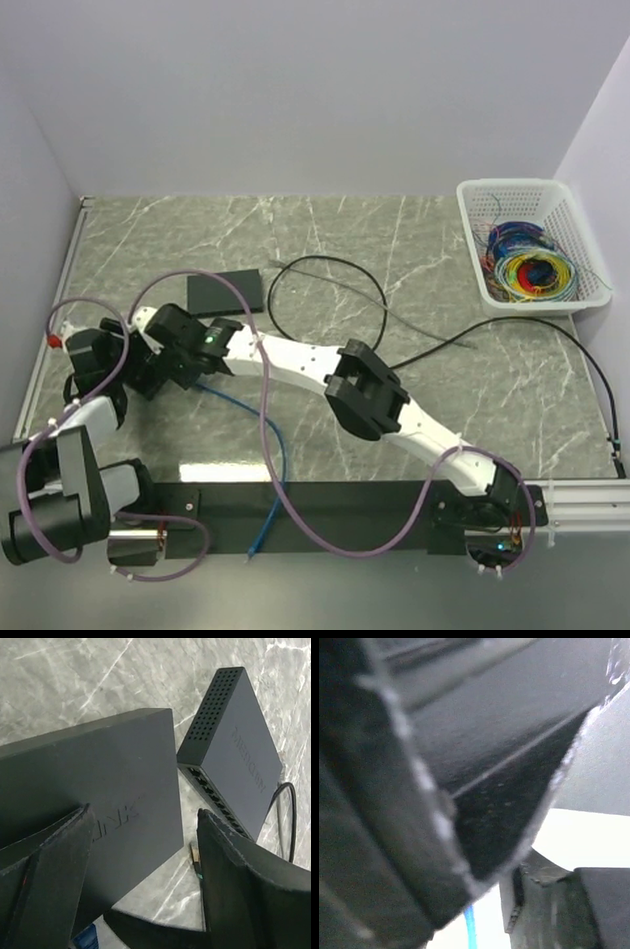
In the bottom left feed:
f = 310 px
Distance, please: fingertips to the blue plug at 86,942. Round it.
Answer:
9 cm.
